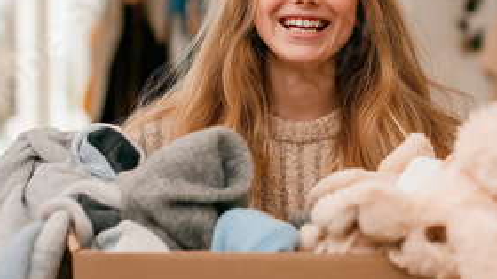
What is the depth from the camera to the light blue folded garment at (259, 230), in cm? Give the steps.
Edges: (213, 230), (298, 233)
Actual size parallel to the image plane ~ 8.0 cm
Apparent size = sqrt((298 - 213)**2 + (233 - 230)**2) = 85 px
Focal length ~ 770 px
Distance = focal length * actual size / apparent size = 770 * 8.0 / 85 = 72.5 cm
